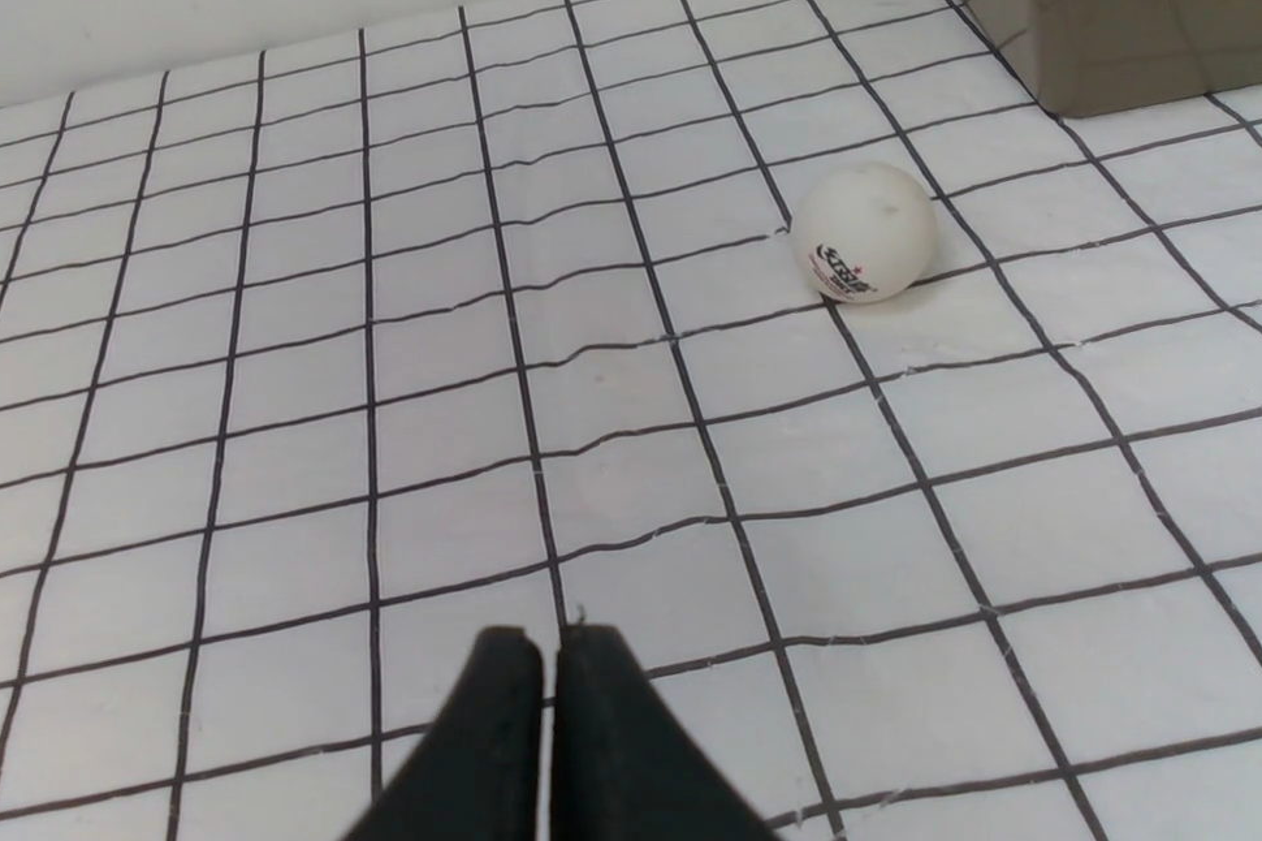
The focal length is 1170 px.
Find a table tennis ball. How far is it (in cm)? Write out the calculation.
Location: (860, 231)
Edge pixels: (838, 169), (893, 294)
Size in pixels = √((893 − 838)² + (294 − 169)²) = 137 px
Real size ≈ 3.8 cm
Depth = focal length × real size ÷ size in pixels = 1170 × 3.8 ÷ 137 = 32.5 cm
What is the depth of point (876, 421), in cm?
30.9
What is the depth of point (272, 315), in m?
0.394
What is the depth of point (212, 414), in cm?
36.1
